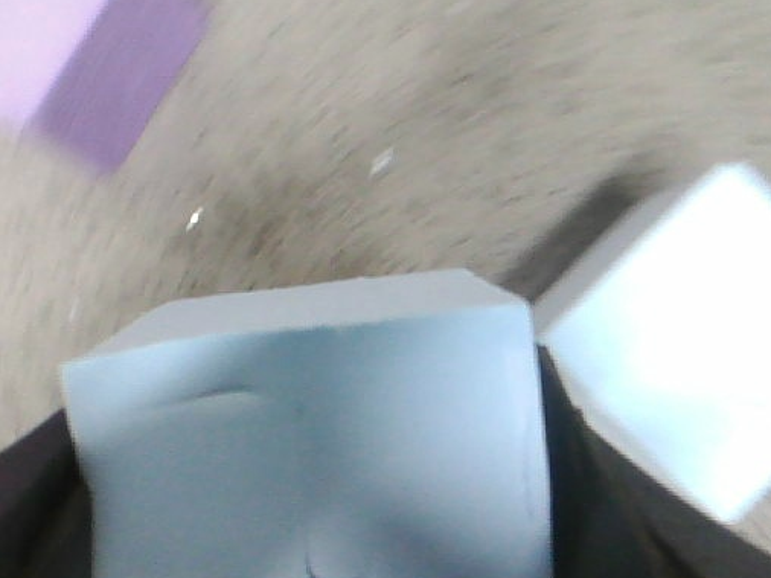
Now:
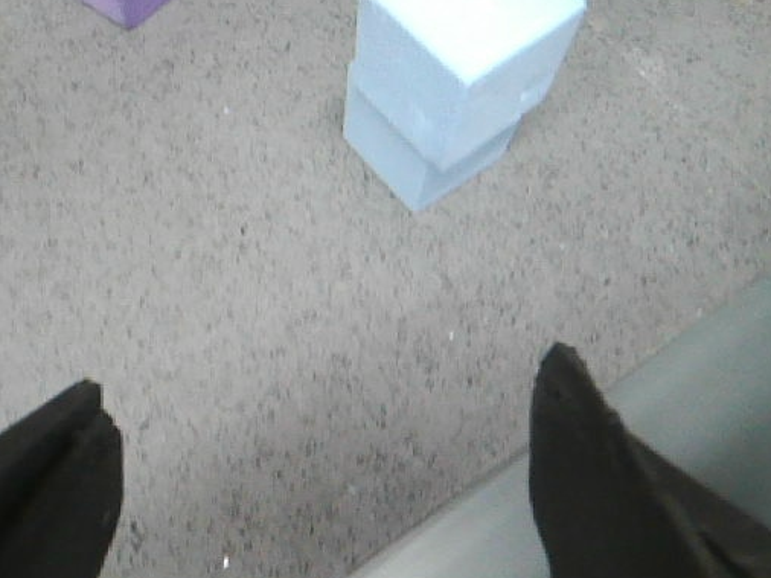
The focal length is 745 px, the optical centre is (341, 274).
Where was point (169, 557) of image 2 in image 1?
out of view
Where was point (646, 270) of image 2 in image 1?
out of view
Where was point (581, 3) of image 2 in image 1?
out of view
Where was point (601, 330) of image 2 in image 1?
out of view
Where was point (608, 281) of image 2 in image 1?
out of view
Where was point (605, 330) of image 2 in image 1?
out of view
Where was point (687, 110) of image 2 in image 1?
out of view
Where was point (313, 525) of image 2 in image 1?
out of view
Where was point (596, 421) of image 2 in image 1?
on the gripper
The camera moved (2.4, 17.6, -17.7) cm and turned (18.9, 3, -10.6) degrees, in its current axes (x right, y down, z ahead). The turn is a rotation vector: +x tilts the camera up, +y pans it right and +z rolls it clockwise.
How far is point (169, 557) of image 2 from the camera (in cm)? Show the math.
Match in image 1: out of view, so can't triangulate
Depth ≈ 30.1 cm
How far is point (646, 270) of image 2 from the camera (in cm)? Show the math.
Match in image 1: out of view, so can't triangulate
Depth ≈ 36.2 cm
